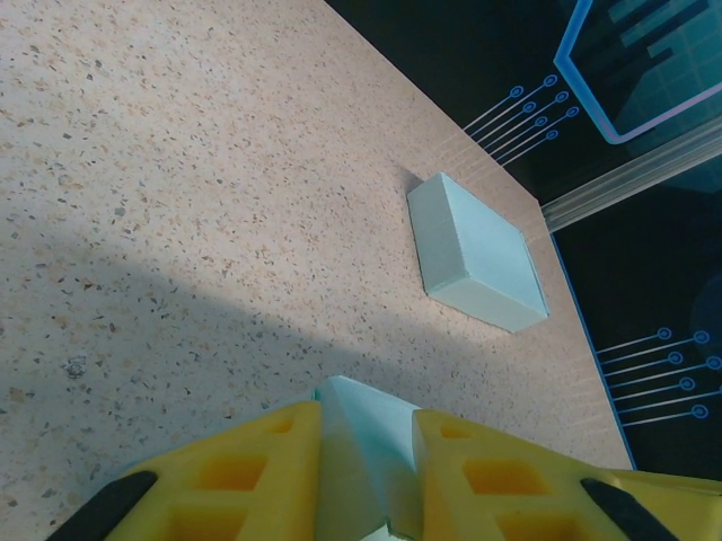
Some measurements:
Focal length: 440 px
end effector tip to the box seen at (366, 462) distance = 0.7 cm.
